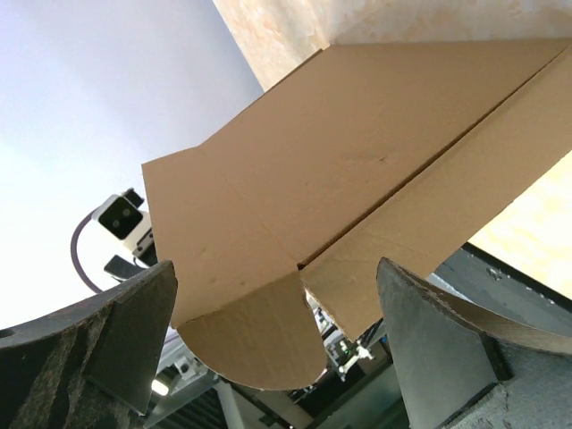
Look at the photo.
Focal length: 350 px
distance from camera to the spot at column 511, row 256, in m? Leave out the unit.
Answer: 0.353
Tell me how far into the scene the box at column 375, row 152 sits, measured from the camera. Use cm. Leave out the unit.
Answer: 18.8
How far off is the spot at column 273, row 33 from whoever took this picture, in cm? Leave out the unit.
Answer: 49.4
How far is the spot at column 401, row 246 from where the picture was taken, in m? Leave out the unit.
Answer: 0.164
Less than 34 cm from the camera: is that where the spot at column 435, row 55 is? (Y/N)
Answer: Y
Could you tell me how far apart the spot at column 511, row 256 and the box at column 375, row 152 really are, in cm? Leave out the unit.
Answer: 25.7
